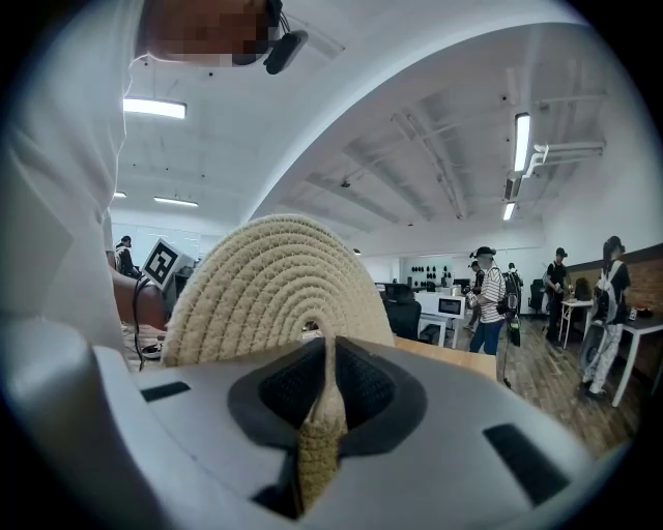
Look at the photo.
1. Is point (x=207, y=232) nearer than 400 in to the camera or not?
Yes
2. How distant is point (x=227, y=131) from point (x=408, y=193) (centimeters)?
460.5
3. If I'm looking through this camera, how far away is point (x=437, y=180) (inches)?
116.5
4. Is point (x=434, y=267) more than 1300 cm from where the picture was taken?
No
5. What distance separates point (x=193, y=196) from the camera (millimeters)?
3784
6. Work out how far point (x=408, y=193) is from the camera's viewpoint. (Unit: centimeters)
400.0
